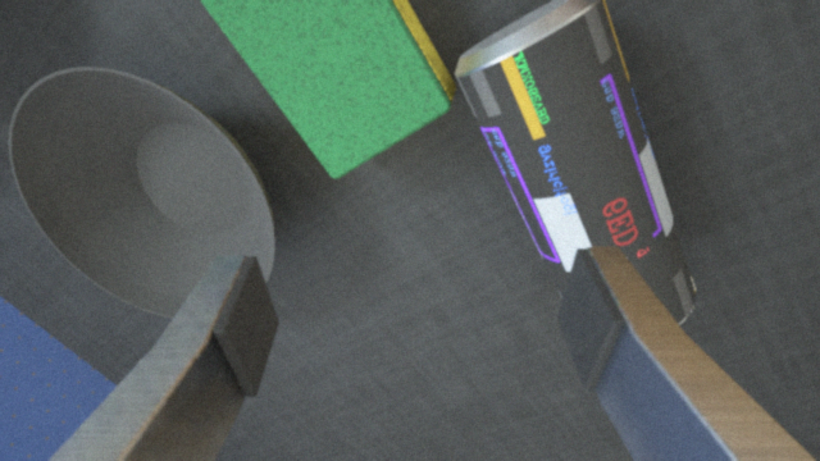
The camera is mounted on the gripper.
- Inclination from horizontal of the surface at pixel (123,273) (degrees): 56
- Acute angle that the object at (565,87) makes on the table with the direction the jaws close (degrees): 62
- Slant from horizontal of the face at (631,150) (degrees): 41
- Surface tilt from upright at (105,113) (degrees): 42
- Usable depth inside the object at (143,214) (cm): 3.8
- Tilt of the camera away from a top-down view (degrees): 31
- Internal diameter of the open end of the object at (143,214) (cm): 12.4
